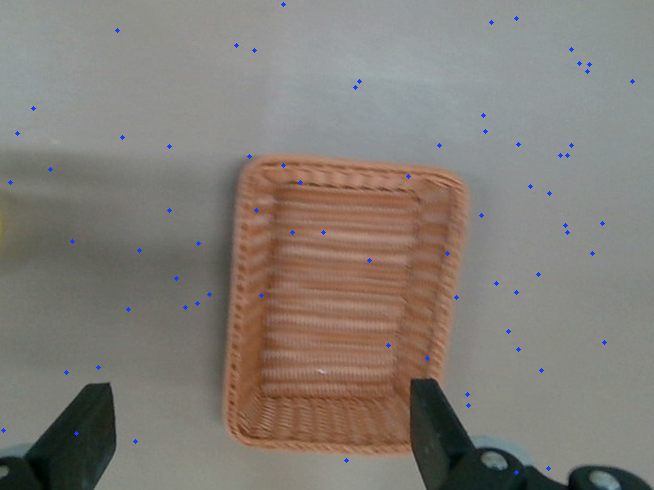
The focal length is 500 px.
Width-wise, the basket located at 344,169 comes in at 245 millimetres.
